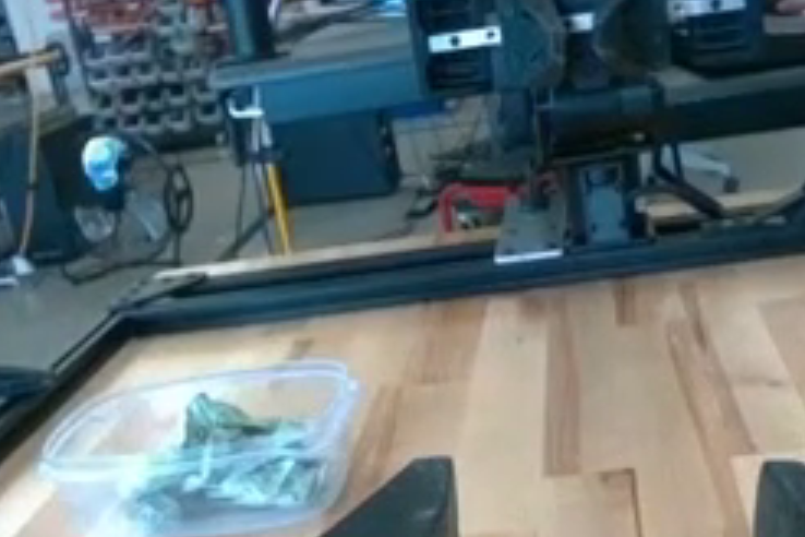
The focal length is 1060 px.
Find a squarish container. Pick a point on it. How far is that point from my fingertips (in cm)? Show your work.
Where the fingertips would meet: pixel (612, 506), depth ≈ 11.0 cm
Squarish container: pixel (165, 473), depth ≈ 42.7 cm
Ahead = object depth - fingertip depth = 42.7 - 11.0 = 31.7 cm
Right of the fingertips ≈ -15.0 cm
Down from the fingertips ≈ 4.2 cm
Straight-line distance = sqrt(ahead^2 + right^2 + down^2) = sqrt(31.7^2 + (-15.0)^2 + 4.2^2) = 35.3 cm
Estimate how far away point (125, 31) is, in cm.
310.7
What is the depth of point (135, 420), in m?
0.48
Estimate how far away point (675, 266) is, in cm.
54.3
